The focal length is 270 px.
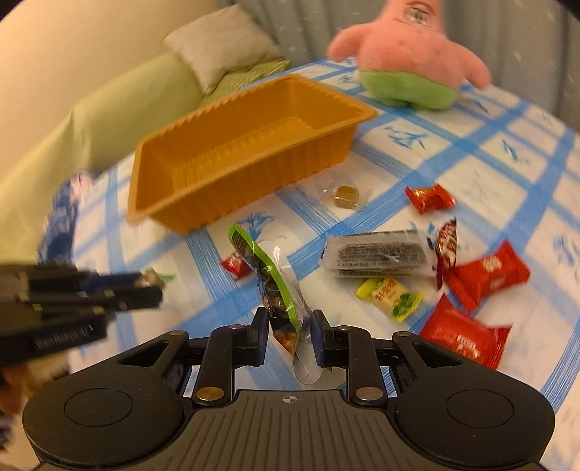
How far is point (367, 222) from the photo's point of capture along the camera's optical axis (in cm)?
24.1

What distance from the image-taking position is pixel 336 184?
0.914 feet

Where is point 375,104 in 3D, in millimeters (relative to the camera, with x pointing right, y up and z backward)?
(136, 232, -371)

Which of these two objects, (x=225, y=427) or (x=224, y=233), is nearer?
(x=225, y=427)

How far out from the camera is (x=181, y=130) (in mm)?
353

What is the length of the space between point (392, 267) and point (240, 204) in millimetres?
173

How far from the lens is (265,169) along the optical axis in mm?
254

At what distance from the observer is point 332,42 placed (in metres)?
0.320

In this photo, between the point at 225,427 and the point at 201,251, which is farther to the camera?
the point at 201,251

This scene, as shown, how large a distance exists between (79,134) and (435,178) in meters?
1.376

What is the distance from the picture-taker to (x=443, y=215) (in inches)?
8.78

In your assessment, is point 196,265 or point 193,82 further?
point 193,82

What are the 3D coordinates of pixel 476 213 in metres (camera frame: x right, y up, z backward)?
(0.179, 0.036, -0.214)

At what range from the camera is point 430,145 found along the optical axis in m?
0.285

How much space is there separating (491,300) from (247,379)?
0.196 metres

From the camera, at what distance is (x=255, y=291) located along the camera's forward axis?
0.733 feet

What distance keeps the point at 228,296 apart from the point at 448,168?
266 millimetres
